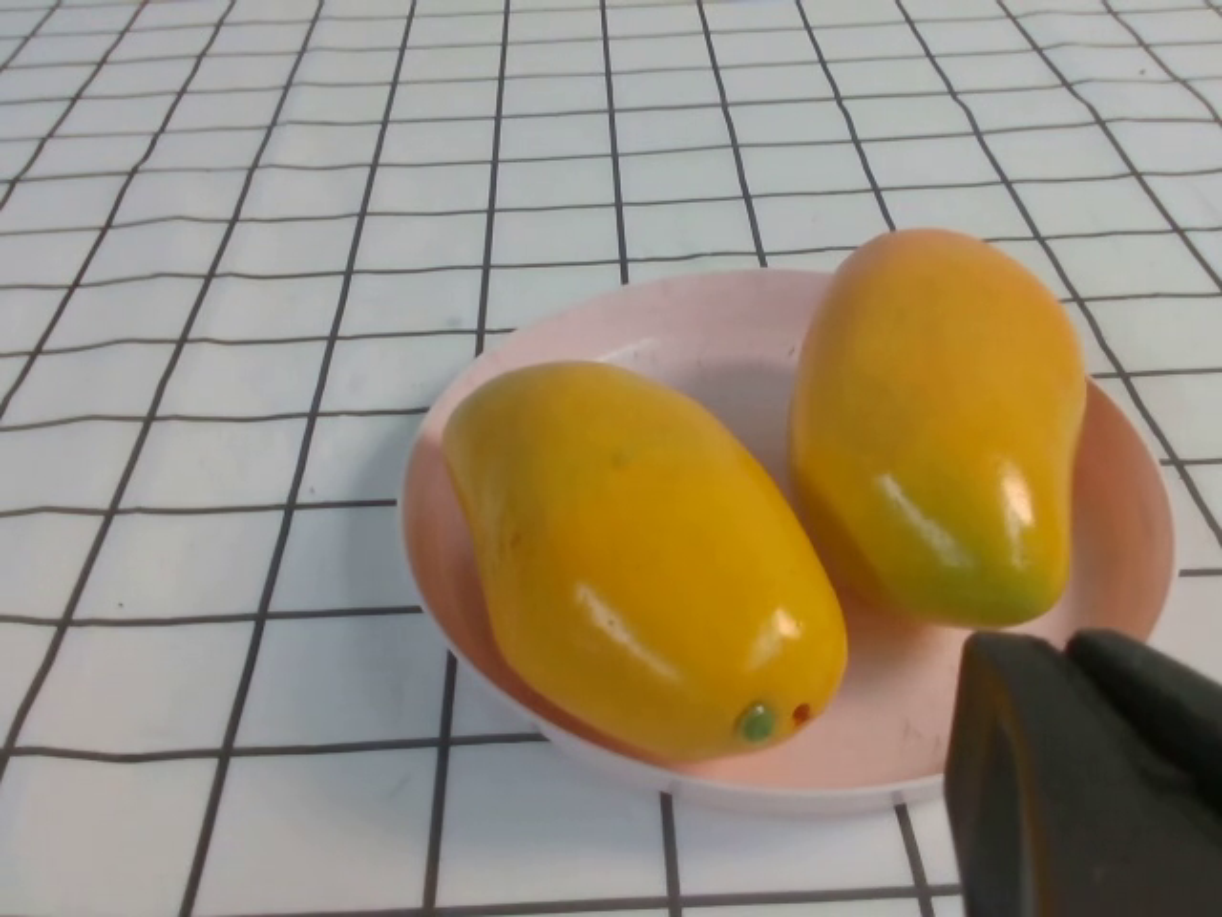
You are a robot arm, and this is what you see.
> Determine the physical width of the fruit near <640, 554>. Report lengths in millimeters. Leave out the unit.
64
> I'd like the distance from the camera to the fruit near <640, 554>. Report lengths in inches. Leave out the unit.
8.5
